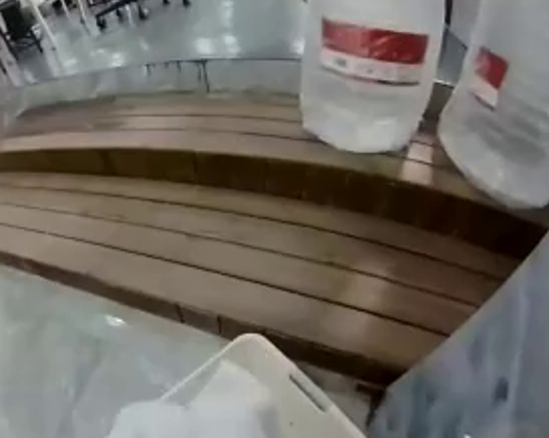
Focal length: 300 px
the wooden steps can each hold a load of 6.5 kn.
Tell me how far into the scene the point @ [194, 250] sits, measured from the camera.
62.6 centimeters
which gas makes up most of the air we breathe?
nitrogen makes up most of it, at about 78 percent.
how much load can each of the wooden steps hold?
each one can hold 6.5 kn.
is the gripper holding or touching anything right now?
it's not clear from this view, since only a pale plastic part with something white by it shows at the bottom edge.
Tell me which of point [67, 350] and point [276, 69] sits nearer to the lens.
point [67, 350]
please estimate depth for point [266, 328]
51.8 centimeters
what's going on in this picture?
a camera looks down at curved wooden steps with two big clear plastic containers with red and white labels on them, a pale plastic piece at the bottom edge, and a shiny floor in the background.
